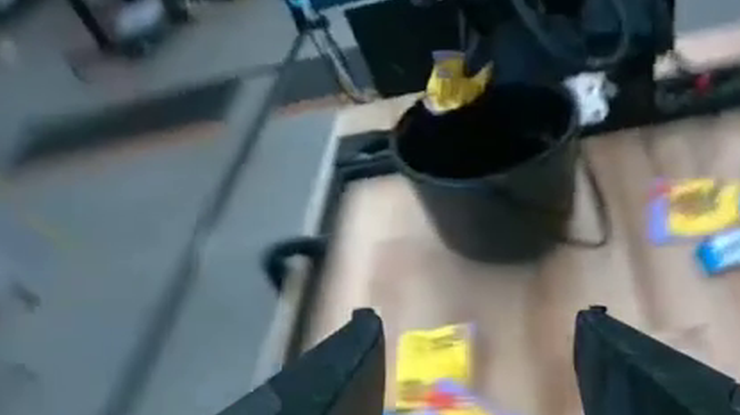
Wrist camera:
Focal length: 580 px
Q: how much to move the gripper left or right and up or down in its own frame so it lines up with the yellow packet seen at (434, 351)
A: 0.007 m left, then 0.221 m down
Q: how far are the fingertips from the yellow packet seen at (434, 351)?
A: approx. 0.417 m
